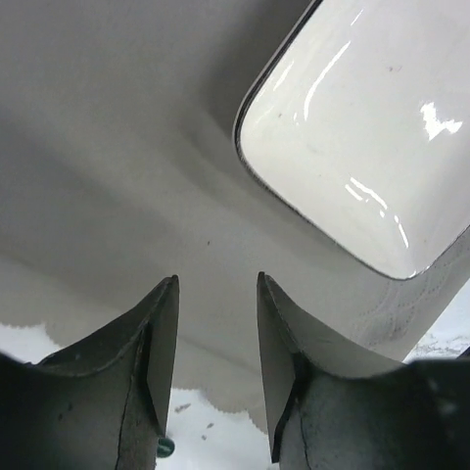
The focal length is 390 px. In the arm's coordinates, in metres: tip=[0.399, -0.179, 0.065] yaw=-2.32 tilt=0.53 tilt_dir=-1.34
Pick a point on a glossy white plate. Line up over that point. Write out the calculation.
Glossy white plate: at (384, 119)
Where the gripper would land: (191, 240)
Offset right in the picture: about 0.093 m
Offset up in the picture: about 0.053 m
Picture right, in the arm's axes = (cos(yaw), sin(yaw)) = (cos(-2.32), sin(-2.32)) = (-0.681, -0.732)
Picture up, in the arm's axes = (-sin(yaw), cos(yaw)) = (0.732, -0.681)
Move = offset right * picture right + offset up * picture up = 0.093 * (-0.681, -0.732) + 0.053 * (0.732, -0.681) = (-0.025, -0.104) m
New position = tip + move = (0.399, -0.179) + (-0.025, -0.104) = (0.374, -0.283) m
Length of the move = sqrt((-0.025)^2 + (-0.104)^2) = 0.107 m
Lined up before the move (within 0.02 m)? 0.107 >= 0.02, so no
